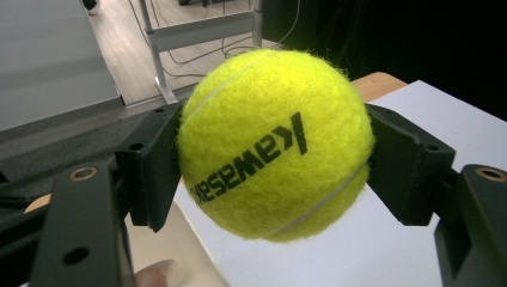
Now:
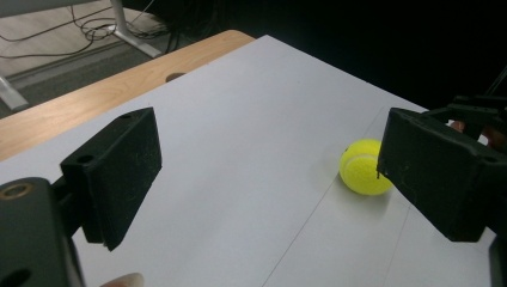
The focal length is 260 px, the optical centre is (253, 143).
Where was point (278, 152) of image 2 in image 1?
hidden
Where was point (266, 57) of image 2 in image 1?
[420, 104]
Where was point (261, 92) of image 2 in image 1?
hidden
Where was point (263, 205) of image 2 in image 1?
[427, 251]
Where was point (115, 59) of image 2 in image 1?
hidden
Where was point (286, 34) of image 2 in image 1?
[422, 70]
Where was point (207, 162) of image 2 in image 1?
[370, 198]
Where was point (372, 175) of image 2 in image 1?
out of view
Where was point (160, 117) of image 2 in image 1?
hidden
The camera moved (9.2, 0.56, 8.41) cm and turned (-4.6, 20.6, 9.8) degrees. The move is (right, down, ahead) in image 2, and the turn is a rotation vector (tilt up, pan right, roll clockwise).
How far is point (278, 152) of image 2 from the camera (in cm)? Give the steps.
Match in image 1: hidden, so can't triangulate
Estimated depth ≈ 35.4 cm
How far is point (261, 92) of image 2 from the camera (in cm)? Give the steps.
Match in image 1: hidden, so can't triangulate
Estimated depth ≈ 44.3 cm
